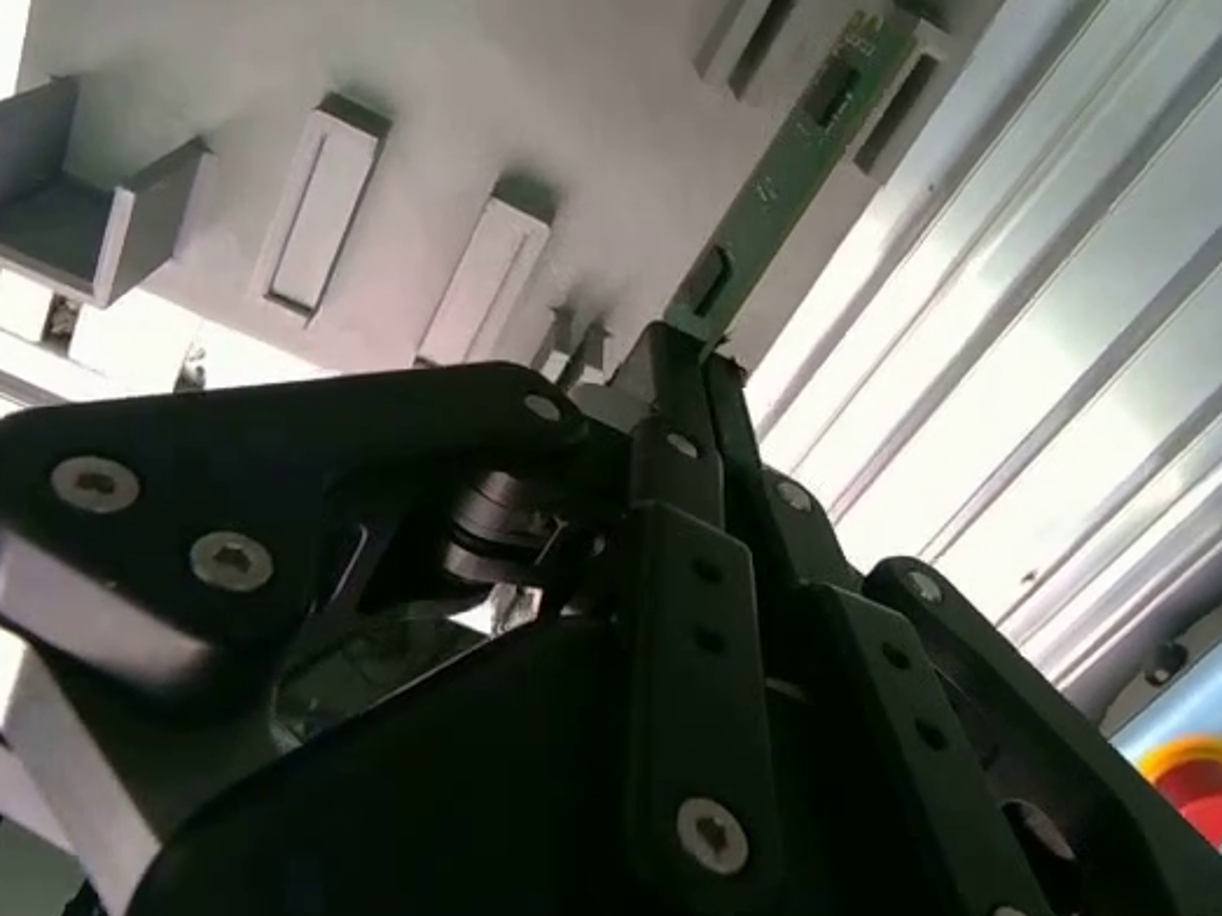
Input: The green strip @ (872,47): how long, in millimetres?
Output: roughly 61 millimetres
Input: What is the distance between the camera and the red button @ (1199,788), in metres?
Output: roughly 0.302 metres
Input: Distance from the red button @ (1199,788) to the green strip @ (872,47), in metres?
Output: roughly 0.277 metres
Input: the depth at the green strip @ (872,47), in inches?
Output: roughly 6.1 inches
